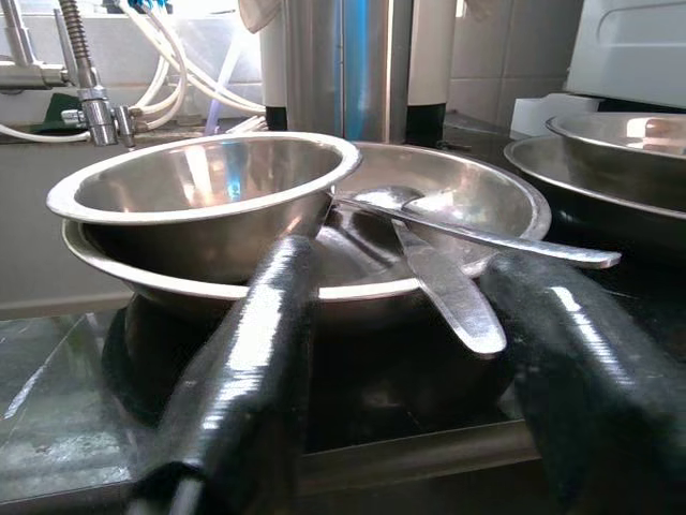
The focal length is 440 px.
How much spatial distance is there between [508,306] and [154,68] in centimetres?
56.3

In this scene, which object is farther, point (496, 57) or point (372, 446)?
point (496, 57)

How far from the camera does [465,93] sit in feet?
2.112

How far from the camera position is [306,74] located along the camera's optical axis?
0.359 m

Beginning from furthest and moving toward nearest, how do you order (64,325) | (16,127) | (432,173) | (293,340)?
(16,127)
(432,173)
(64,325)
(293,340)

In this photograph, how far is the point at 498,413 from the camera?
116mm

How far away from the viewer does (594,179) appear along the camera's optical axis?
8.21 inches

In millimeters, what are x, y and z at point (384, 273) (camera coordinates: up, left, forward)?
(-11, -18, 188)

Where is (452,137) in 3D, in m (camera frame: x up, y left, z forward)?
(0.117, -0.116, 0.457)

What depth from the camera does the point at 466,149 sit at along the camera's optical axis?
407mm

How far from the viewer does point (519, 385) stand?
0.080 metres

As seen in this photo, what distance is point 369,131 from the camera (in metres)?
0.372

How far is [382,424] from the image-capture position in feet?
0.373

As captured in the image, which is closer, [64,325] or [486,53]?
[64,325]

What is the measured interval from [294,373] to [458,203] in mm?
179

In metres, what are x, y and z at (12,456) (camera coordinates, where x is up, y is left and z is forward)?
(-0.051, 0.081, 0.105)

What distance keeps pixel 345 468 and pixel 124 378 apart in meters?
0.072

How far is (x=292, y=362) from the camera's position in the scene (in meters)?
0.062

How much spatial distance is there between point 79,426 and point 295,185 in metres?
0.133

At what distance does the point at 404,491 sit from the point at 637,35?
468 millimetres

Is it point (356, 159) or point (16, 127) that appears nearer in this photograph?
point (356, 159)

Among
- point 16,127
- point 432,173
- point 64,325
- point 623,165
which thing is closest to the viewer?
point 64,325

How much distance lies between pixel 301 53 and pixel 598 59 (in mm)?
314
